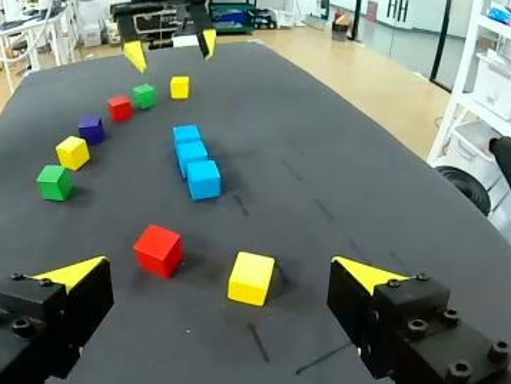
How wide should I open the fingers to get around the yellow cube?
Side to side, the width of the yellow cube is about 3 cm.

